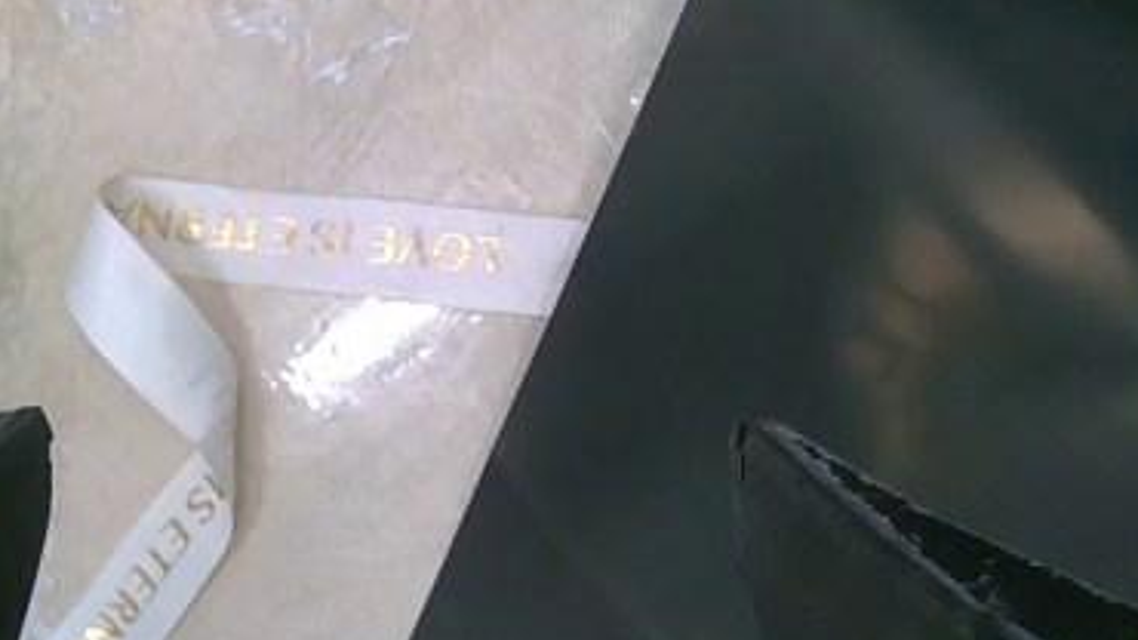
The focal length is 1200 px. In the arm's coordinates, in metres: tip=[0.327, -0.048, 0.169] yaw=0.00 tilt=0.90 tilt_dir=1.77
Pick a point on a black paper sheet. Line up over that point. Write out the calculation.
Black paper sheet: at (1010, 195)
Where the gripper would land: (560, 361)
Gap right in the picture ≈ 0.104 m
Gap up in the picture ≈ 0.039 m
Picture right, in the arm's axes = (cos(yaw), sin(yaw)) = (cos(0.00), sin(0.00)) = (1.000, 0.000)
Picture up, in the arm's axes = (-sin(yaw), cos(yaw)) = (0.000, 1.000)
Move = gap right * picture right + gap up * picture up = 0.104 * (1.000, 0.000) + 0.039 * (0.000, 1.000) = (0.104, 0.039) m
New position = tip + move = (0.327, -0.048) + (0.104, 0.039) = (0.431, -0.009) m
Distance to move = sqrt(0.104^2 + 0.039^2) = 0.111 m
Lined up before the move (within 0.02 m)? 0.111 >= 0.02, so no
